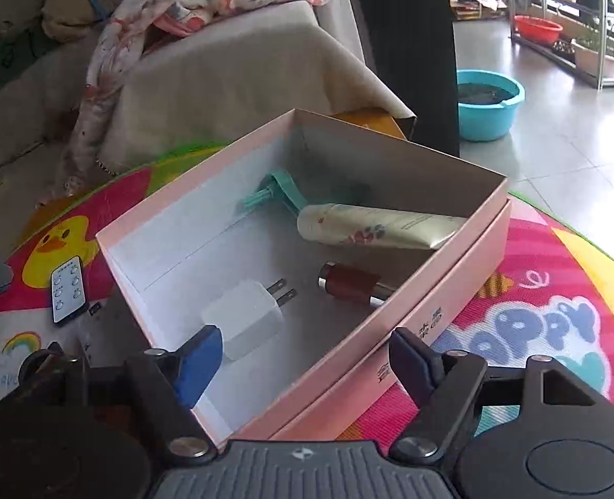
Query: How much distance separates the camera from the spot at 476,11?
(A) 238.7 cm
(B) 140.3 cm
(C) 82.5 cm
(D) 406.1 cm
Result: A
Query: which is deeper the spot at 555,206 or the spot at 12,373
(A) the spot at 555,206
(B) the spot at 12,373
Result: A
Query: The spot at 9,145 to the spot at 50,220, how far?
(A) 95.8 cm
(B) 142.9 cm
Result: A
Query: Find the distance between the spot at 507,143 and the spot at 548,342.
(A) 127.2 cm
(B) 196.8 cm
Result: A
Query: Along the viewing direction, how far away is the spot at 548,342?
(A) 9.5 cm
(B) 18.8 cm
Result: B
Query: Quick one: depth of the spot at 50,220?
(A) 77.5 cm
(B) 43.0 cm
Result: B
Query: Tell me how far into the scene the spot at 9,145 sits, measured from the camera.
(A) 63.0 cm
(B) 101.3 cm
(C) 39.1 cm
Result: B
